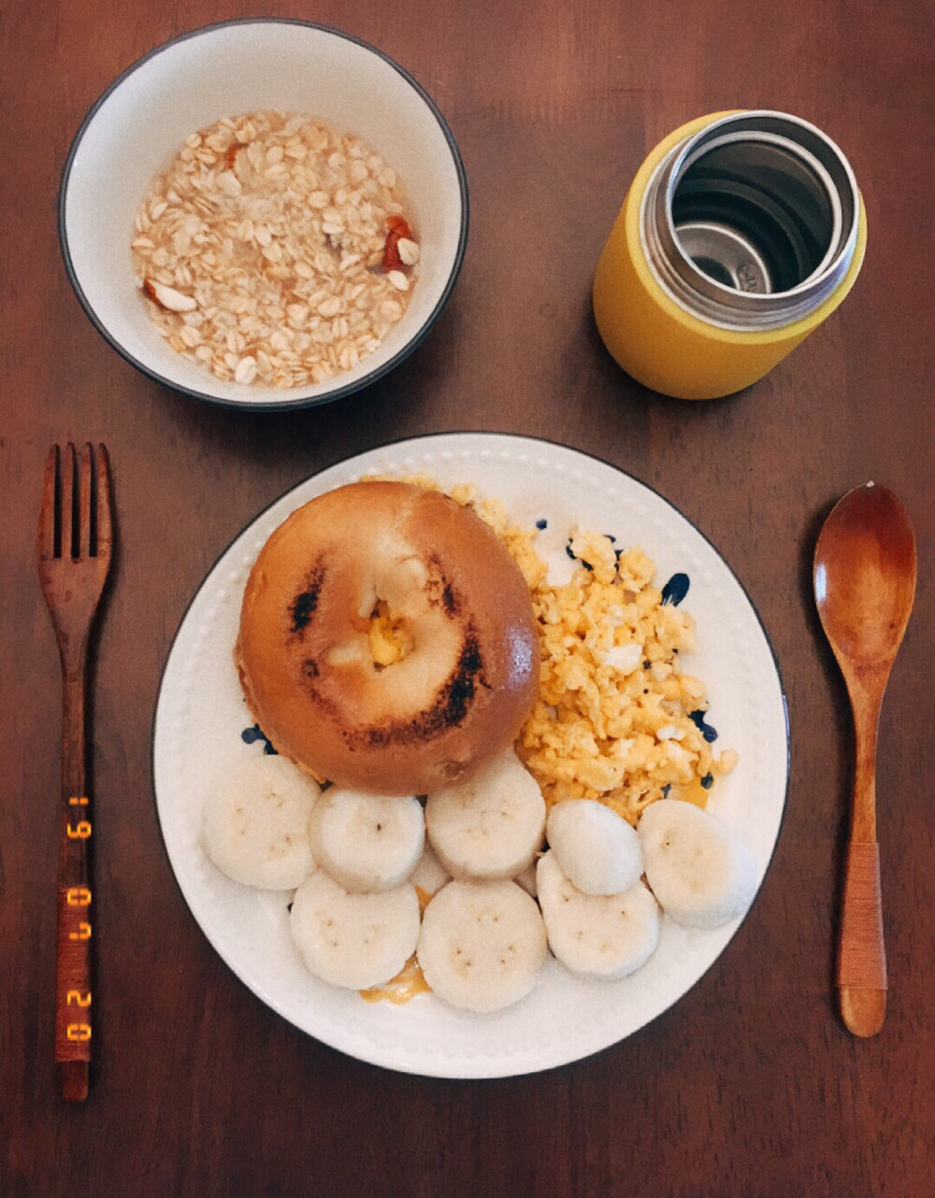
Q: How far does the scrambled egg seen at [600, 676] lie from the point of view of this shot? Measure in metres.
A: 0.410 m
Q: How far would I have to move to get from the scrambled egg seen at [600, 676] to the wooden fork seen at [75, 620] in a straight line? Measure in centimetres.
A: 17.2 cm
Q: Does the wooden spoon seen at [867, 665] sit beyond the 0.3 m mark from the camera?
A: yep
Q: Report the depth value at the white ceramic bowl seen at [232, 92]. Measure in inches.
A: 15.8 in
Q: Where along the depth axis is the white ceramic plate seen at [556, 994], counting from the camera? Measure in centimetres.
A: 40.4 cm
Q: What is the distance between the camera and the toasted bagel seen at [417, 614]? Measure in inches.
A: 15.0 in
